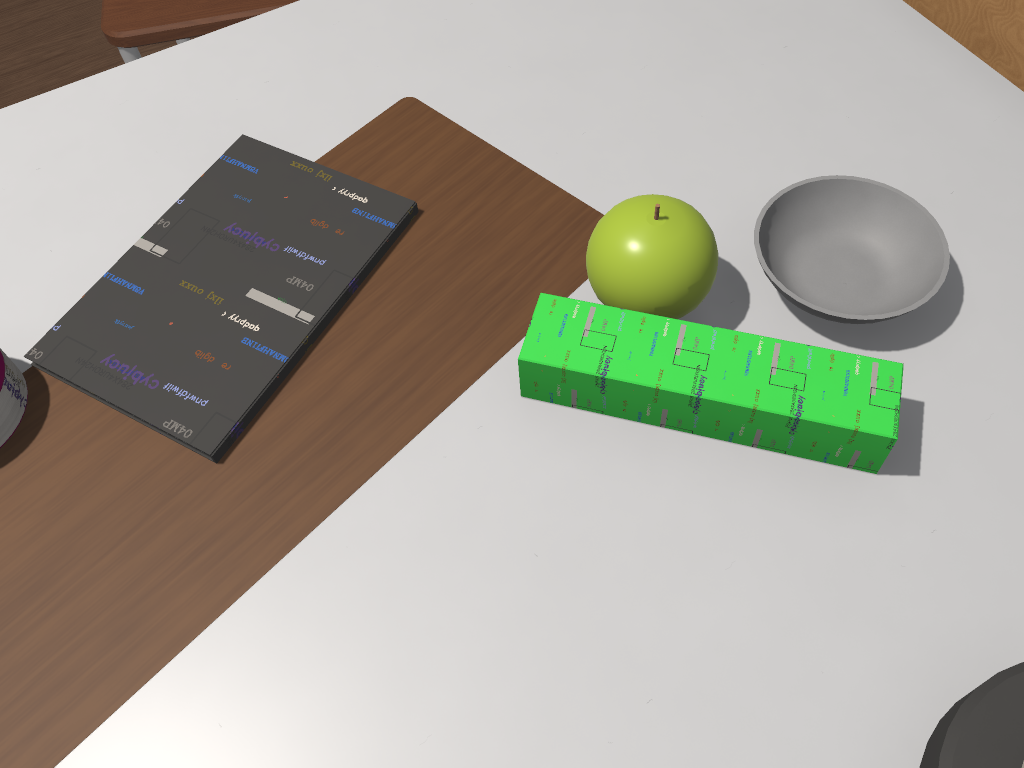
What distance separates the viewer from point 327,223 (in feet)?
1.964

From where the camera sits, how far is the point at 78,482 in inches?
20.31

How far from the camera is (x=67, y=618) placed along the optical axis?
1.552 feet

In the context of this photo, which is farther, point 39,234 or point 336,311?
point 39,234

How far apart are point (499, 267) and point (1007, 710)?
35.9cm

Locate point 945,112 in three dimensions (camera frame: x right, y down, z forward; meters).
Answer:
(0.299, -0.187, 0.638)

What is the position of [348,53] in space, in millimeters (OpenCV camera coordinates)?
(-125, -252, 706)

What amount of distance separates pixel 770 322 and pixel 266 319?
0.302 meters

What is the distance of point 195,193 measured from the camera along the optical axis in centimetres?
61.9

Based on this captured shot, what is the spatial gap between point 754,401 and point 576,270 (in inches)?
6.12

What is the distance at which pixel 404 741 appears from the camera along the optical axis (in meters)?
0.432

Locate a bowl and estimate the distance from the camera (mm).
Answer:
(851,249), 572 mm

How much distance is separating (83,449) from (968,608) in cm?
47.8

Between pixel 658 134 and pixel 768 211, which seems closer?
pixel 768 211

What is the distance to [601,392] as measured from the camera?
1.649ft

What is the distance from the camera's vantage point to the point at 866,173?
611 mm

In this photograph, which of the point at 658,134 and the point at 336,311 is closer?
the point at 336,311

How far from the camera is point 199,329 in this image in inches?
21.94
